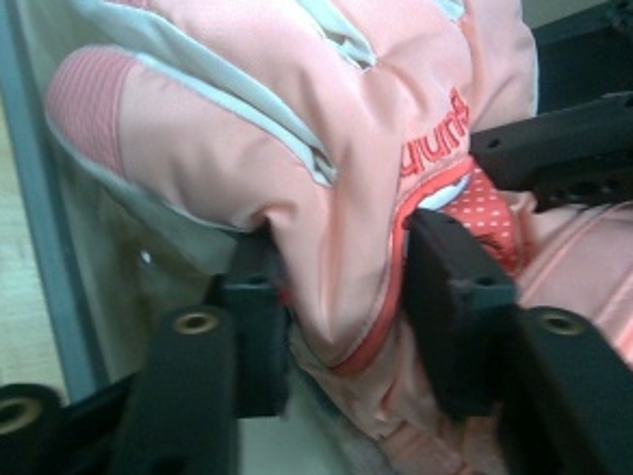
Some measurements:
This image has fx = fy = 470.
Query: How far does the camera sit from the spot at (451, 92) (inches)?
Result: The spot at (451, 92) sits about 3.9in away.
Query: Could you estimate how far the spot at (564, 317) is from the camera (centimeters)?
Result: 6.7cm or so.
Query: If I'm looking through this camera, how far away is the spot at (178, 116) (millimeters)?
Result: Estimated at 85mm.
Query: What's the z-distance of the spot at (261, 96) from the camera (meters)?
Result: Roughly 0.086m.
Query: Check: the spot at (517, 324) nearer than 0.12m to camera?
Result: Yes.
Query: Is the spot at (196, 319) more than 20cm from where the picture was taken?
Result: No.
